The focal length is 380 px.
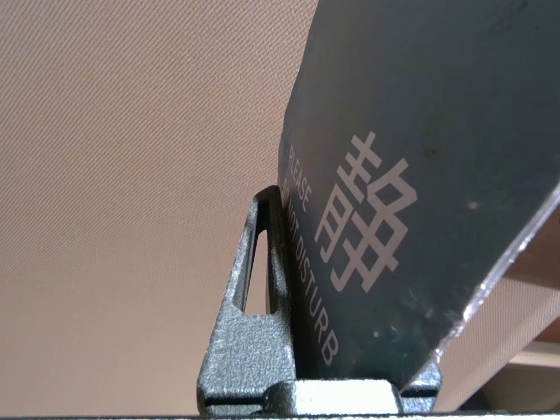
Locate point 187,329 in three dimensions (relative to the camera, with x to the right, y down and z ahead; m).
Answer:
(-0.058, 0.075, 0.231)

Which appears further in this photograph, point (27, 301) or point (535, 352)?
point (535, 352)

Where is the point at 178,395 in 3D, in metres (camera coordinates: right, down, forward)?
(-0.076, 0.139, 0.272)

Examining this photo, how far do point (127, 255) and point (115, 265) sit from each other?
1.0 cm

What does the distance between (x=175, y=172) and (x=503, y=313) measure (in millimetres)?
218

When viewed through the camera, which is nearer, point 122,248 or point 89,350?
point 122,248

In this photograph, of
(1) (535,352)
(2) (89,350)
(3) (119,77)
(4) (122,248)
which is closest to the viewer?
(3) (119,77)

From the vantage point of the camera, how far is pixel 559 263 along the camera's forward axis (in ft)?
0.645

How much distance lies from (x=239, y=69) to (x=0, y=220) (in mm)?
137

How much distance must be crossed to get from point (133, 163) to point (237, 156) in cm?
4.7

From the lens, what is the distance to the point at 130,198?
0.575ft

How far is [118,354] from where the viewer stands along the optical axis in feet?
0.785

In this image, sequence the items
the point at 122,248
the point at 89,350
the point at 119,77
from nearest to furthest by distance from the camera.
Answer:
the point at 119,77, the point at 122,248, the point at 89,350

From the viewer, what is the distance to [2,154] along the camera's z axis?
157mm

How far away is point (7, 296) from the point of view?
0.665ft

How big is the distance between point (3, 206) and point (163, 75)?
10.3 centimetres

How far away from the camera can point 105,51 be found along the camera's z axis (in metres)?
0.139

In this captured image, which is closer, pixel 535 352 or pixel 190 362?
pixel 190 362

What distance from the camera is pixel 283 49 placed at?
0.145m

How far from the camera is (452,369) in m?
0.273

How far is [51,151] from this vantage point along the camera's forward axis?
15.9 centimetres

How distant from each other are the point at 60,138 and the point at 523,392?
117.7 centimetres

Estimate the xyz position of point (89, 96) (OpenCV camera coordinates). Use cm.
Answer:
(-7.7, -4.5, 14.7)
